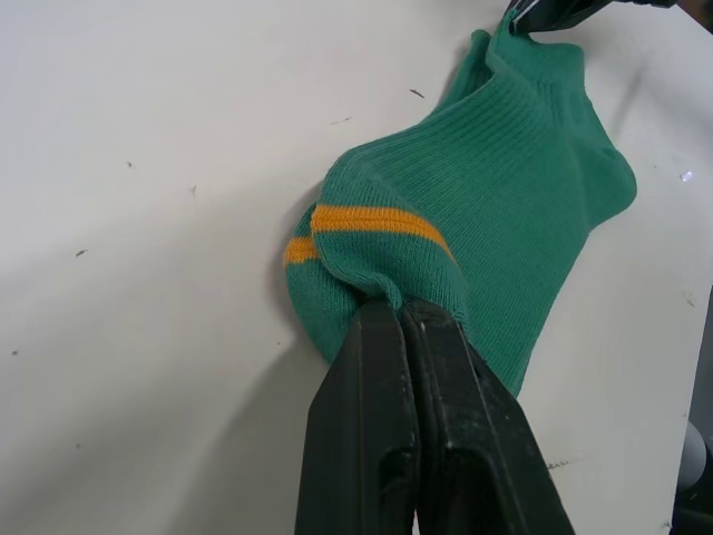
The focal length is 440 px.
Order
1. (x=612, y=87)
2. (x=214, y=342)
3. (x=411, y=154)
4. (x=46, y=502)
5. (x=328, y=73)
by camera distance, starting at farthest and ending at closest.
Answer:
(x=612, y=87) > (x=328, y=73) > (x=411, y=154) > (x=214, y=342) > (x=46, y=502)

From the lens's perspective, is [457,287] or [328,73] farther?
[328,73]

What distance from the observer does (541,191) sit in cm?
16.0

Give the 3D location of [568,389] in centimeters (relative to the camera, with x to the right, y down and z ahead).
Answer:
(6.8, 4.0, 14.0)

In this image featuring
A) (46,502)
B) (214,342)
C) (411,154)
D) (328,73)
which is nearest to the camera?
(46,502)

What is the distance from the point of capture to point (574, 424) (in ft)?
0.44

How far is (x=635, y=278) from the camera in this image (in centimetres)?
18.6

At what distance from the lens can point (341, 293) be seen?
0.317ft

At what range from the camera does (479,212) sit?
14.0 cm

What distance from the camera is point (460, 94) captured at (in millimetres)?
186

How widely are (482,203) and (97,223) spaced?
112 millimetres

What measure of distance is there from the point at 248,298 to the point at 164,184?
4.2 centimetres

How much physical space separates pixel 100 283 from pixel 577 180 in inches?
6.73

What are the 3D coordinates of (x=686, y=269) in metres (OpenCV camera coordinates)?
(0.158, 0.001, 0.207)

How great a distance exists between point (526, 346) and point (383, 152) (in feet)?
0.24

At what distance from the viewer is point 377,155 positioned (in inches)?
4.95

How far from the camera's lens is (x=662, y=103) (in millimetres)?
315

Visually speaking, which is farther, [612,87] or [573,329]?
[612,87]

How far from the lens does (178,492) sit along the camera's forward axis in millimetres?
88

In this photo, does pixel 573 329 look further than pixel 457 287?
Yes

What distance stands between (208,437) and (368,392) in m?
0.05

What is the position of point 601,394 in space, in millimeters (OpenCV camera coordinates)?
(82, 43, 146)

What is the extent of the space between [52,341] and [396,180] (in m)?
0.09
